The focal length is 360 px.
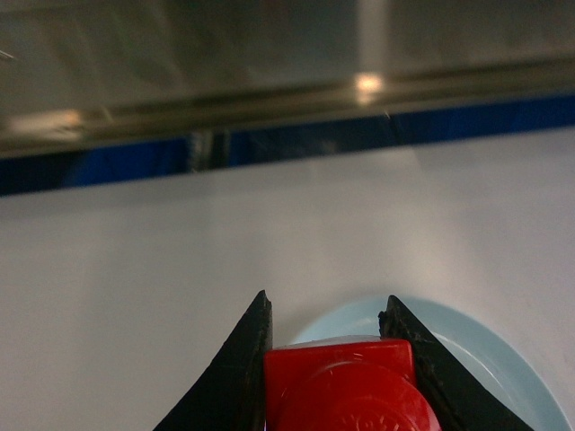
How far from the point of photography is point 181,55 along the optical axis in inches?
9.00

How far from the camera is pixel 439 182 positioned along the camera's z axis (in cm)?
31.9

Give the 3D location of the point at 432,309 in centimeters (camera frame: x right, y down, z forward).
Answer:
(9.3, 5.8, 24.1)

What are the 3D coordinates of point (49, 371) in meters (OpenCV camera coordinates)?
(-0.168, 0.102, 0.247)

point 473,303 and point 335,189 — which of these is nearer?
point 473,303

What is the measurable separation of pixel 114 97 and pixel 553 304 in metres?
0.34

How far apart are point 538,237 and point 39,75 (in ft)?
1.23

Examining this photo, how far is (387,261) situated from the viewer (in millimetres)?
276

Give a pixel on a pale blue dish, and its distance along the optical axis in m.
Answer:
[504,360], 0.222 m

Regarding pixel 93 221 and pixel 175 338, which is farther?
pixel 93 221

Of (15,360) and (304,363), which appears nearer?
(304,363)

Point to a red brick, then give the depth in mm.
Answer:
(345, 385), 67 mm

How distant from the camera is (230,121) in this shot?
0.32 meters

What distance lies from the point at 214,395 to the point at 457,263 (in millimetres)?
251

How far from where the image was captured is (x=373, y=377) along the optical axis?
0.07 meters

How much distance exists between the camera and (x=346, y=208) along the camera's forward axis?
0.31 m

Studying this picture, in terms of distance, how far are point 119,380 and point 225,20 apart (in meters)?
0.24

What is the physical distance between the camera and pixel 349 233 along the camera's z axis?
0.961 ft

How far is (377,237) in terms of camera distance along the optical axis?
29.0 centimetres
